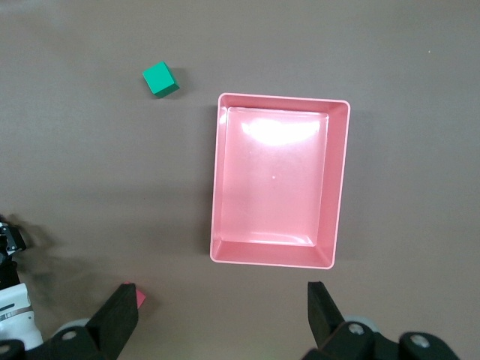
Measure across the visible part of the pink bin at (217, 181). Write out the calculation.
Physical size ≈ 32.4 cm
Opposite edges: (273, 265), (284, 97)
Size in the image = √((284 − 273)² + (265 − 97)²) = 168 px
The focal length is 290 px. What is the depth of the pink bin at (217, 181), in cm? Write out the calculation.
Depth = focal length × physical size ÷ size in the image = 290 × 32.4 ÷ 168 = 55.9 cm
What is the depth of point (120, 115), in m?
0.630
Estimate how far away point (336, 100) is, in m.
0.527
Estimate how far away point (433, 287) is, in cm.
66.2
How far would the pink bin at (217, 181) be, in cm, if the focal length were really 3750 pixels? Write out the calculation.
Depth = focal length × physical size ÷ size in the image = 3750 × 32.4 ÷ 168 = 723.2 cm
